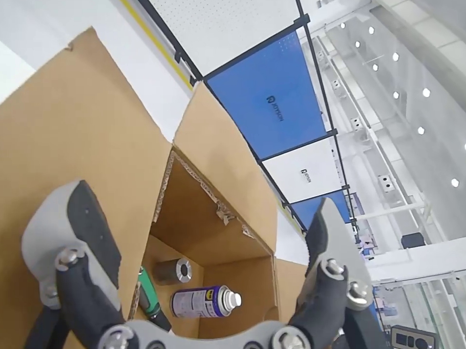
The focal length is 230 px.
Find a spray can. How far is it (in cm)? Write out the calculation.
Position in the image: (206, 301)
Edge pixels: (205, 287), (206, 316)
Size in the image = sqrt((206 - 205)**2 + (316 - 287)**2) = 29 px
Real size ~ 4.3 cm
Depth = focal length * real size / size in the image = 230 * 4.3 / 29 = 34.1 cm
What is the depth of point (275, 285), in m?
0.402
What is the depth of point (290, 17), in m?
1.941
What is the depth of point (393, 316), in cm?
530.7
